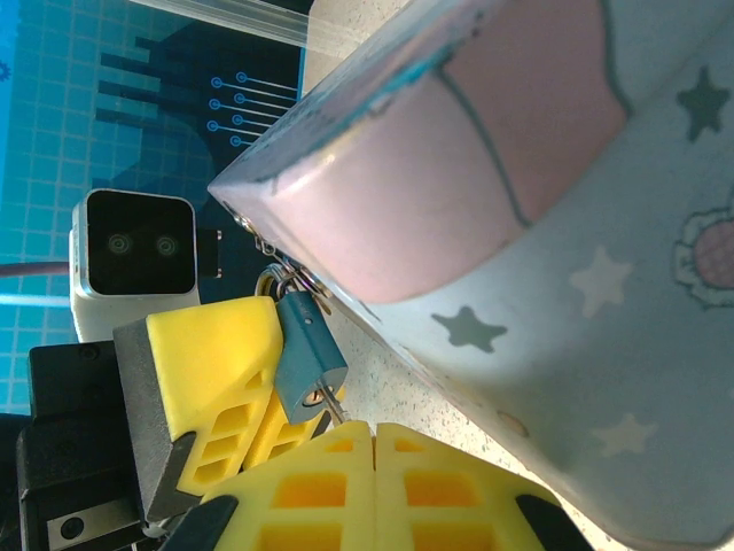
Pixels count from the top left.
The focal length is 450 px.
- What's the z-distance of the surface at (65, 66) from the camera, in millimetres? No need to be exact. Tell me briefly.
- Close to 672 millimeters.
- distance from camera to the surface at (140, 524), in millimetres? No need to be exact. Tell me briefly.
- The camera is 145 millimeters from the surface at (140, 524).
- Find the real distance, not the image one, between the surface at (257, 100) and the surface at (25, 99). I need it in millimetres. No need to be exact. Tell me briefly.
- Straight line: 338 millimeters.
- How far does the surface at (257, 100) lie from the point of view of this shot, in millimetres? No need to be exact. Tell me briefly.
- Depth: 775 millimeters.
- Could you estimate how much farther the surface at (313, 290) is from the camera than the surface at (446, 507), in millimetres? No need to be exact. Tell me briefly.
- My estimate is 52 millimeters.
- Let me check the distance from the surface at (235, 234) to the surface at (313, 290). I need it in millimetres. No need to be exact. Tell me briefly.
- About 687 millimeters.
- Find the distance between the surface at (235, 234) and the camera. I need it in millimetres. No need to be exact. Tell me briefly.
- The camera is 762 millimeters from the surface at (235, 234).
